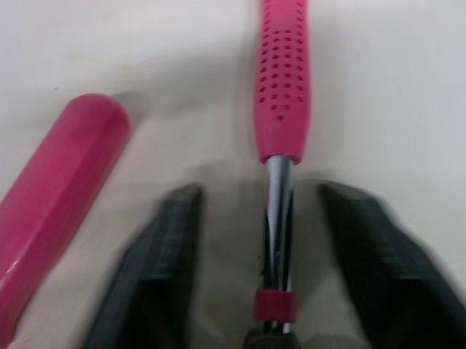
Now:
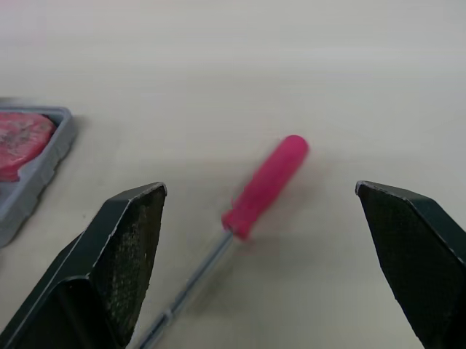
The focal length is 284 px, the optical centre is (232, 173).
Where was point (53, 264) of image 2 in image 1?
on the gripper
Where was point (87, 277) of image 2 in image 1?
on the gripper
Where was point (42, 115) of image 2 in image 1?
out of view
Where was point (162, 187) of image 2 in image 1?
on the gripper
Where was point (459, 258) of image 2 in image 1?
on the gripper
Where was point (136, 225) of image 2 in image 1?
on the gripper
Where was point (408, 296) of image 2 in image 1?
on the gripper
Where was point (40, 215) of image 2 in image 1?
out of view
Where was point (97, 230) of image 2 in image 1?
on the gripper
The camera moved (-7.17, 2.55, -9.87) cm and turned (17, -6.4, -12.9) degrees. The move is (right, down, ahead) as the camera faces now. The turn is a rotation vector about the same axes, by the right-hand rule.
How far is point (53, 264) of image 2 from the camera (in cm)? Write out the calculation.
Same point in image 1: it moves with the camera, so can't triangulate
Depth ≈ 5.7 cm
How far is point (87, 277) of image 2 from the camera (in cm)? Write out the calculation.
Same point in image 1: it moves with the camera, so can't triangulate
Depth ≈ 5.4 cm
